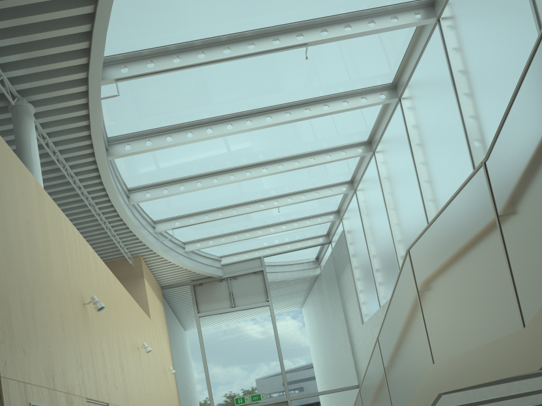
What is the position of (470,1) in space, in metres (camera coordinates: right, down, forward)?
(2.18, -2.10, 6.80)

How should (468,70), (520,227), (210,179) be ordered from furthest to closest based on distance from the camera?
(210,179) → (468,70) → (520,227)

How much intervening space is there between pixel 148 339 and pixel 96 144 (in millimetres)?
4343

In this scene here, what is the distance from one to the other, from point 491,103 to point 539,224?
3.91 meters

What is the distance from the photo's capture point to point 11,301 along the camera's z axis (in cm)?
414

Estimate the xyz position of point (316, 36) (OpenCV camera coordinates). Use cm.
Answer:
(55, -191, 745)

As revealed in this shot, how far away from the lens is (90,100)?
6.75 metres

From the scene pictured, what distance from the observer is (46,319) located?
4.82 meters

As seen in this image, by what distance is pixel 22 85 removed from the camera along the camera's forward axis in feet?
20.8

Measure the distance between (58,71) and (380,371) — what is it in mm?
4644

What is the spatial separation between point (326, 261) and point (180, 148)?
23.0 feet

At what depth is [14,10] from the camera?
18.2 ft

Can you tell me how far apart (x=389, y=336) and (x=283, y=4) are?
12.9ft

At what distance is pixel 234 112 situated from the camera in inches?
348

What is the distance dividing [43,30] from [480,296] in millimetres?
4590

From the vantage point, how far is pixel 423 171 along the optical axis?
8.45 meters

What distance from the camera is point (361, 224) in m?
12.1

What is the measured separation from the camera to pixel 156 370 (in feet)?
34.7

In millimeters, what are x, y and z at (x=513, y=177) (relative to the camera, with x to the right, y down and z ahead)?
(1284, -132, 3038)

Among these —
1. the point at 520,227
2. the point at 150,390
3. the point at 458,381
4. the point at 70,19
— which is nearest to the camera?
the point at 520,227

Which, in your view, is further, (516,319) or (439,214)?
(439,214)

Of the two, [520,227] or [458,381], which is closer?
[520,227]

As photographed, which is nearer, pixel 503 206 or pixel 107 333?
pixel 503 206
